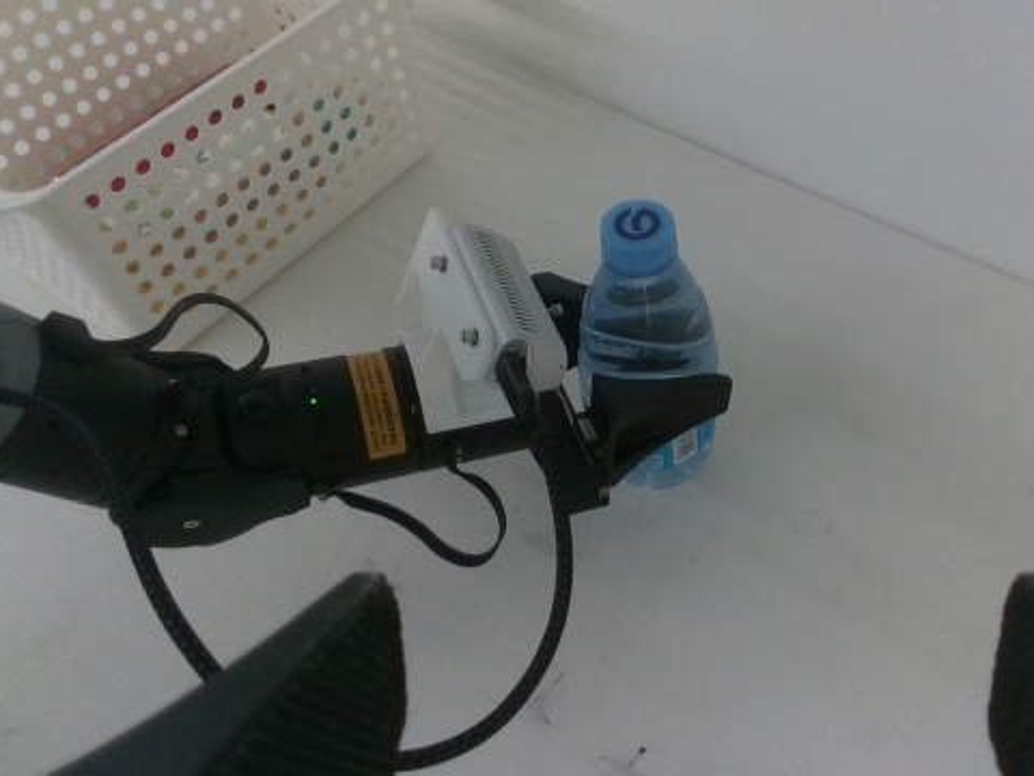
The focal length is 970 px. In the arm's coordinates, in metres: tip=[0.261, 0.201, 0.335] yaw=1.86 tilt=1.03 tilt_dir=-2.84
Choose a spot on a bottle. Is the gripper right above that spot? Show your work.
Bottle: pixel (651, 324)
Spot straight below the gripper: below the image
Error right in the image ≈ -0.008 m
Error up in the image ≈ 0.222 m
Image right, in the arm's axes = (cos(yaw), sin(yaw)) = (cos(1.86), sin(1.86)) = (-0.285, 0.958)
Image up, in the arm's axes = (-sin(yaw), cos(yaw)) = (-0.958, -0.285)
Move = error right * image right + error up * image up = -0.008 * (-0.285, 0.958) + 0.222 * (-0.958, -0.285) = (-0.210, -0.071) m
New position = tip + move = (0.261, 0.201) + (-0.210, -0.071) = (0.051, 0.130) m
Distance to move = sqrt((-0.210)^2 + (-0.071)^2) = 0.222 m
Lined up (within 0.02 m)? 0.222 >= 0.02, so no
